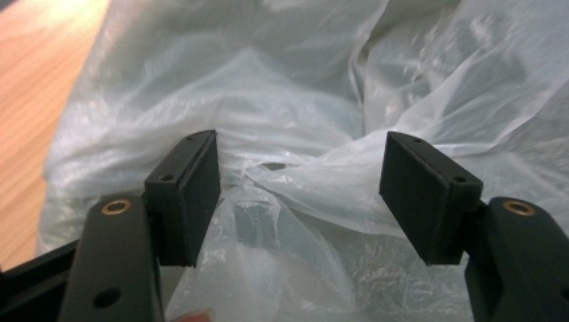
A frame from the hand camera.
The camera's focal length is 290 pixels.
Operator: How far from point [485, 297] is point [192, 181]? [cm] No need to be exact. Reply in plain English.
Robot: About 8 cm, straight-line.
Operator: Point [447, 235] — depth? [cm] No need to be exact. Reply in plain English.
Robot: Looks like 8 cm.
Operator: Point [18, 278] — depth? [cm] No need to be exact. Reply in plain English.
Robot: Looks like 6 cm.
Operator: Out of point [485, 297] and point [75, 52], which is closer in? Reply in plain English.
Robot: That's point [485, 297].
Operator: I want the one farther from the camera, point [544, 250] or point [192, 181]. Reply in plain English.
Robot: I think point [192, 181].
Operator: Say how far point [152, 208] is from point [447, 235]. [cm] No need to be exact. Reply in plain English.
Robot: 8 cm
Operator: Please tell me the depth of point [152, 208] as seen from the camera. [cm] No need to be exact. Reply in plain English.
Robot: Its depth is about 8 cm.
